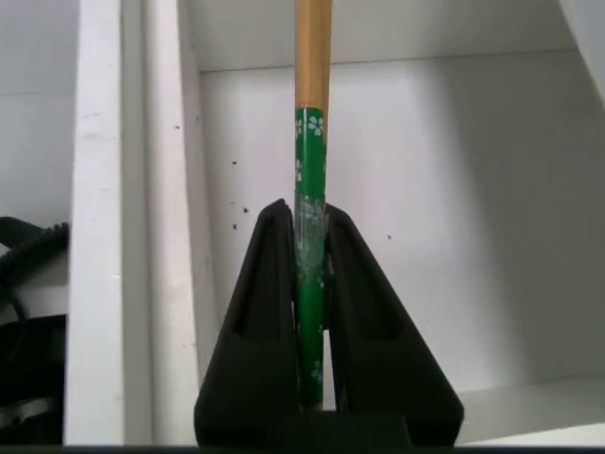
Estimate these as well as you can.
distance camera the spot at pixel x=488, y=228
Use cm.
About 33.3 cm.
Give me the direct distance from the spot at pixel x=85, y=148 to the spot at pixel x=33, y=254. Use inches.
Around 13.3 in.
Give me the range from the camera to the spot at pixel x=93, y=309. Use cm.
It's about 14.5 cm away.
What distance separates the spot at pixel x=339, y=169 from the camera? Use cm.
33.6 cm.
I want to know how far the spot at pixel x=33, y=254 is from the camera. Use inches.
16.7 in, roughly.
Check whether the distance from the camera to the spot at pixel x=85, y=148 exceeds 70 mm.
yep
